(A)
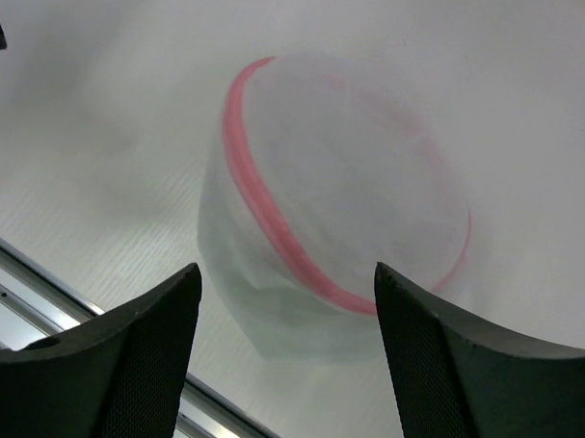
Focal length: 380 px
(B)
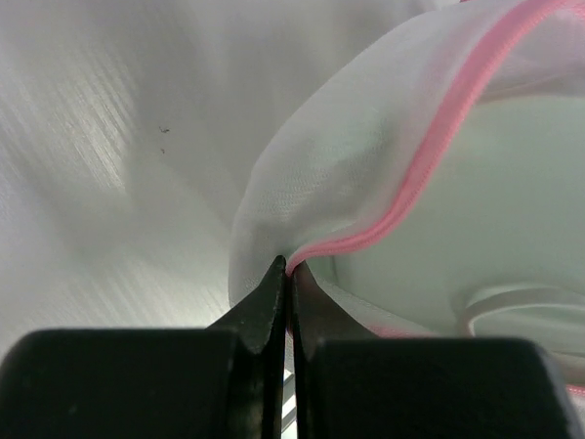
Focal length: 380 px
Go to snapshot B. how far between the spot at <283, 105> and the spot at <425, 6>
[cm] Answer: 12.5
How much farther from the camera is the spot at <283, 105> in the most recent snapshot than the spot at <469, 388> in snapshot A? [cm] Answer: 11.9
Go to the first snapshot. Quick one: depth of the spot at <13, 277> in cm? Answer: 25.4
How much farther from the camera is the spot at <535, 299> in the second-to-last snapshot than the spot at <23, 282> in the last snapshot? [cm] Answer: 13.4
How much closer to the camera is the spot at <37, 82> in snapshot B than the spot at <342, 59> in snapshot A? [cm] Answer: 15.9
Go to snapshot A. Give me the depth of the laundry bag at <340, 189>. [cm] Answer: 27.4
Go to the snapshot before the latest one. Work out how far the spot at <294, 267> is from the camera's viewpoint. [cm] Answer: 26.6
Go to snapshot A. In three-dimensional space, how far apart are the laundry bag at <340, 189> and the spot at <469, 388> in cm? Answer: 21.0
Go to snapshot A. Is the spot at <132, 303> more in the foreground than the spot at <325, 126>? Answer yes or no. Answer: yes
